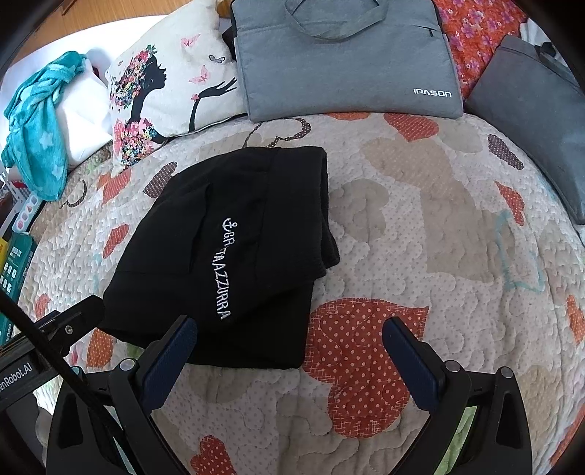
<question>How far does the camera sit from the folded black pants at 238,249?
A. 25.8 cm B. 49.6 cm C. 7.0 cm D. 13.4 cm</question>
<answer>D</answer>
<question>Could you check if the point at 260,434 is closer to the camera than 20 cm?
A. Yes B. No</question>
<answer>A</answer>
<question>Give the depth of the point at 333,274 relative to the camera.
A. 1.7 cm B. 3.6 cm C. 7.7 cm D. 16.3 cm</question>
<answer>D</answer>
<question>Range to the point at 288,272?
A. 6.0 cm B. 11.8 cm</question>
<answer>B</answer>
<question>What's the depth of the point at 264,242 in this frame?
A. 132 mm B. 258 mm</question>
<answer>A</answer>
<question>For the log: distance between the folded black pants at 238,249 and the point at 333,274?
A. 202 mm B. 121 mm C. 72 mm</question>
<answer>C</answer>
